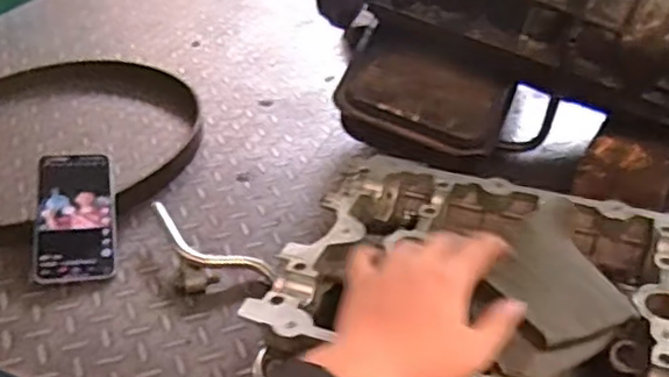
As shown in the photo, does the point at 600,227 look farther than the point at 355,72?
No

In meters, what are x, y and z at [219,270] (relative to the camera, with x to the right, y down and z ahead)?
(-0.114, 0.081, 0.703)

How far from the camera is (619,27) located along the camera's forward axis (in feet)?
2.432

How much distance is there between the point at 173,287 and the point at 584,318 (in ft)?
1.272

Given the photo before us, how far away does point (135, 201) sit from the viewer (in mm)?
780

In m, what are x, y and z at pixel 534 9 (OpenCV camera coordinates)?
(0.217, -0.193, 0.769)

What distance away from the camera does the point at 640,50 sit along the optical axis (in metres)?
0.744

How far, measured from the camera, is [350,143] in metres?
0.896

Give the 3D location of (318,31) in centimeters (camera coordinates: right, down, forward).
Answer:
(-2.6, -25.1, 114.0)

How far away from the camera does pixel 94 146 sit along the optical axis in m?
0.858

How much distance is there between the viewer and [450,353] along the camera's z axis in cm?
41.4

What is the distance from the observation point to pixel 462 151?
81.1 cm

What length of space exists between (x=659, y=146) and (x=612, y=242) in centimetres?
29.5

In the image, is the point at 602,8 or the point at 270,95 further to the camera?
the point at 270,95

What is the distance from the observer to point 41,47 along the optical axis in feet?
3.381

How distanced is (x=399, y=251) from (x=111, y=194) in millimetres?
379

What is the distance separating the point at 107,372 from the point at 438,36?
55.3 centimetres

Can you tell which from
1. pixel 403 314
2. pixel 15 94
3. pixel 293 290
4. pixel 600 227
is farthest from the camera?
pixel 15 94

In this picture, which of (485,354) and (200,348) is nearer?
(485,354)

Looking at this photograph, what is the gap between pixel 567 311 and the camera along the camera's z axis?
0.477 m

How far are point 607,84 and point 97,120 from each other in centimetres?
61.7

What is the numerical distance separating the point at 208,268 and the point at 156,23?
565 mm

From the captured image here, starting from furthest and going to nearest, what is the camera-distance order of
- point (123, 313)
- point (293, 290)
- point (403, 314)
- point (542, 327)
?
point (123, 313) → point (293, 290) → point (542, 327) → point (403, 314)
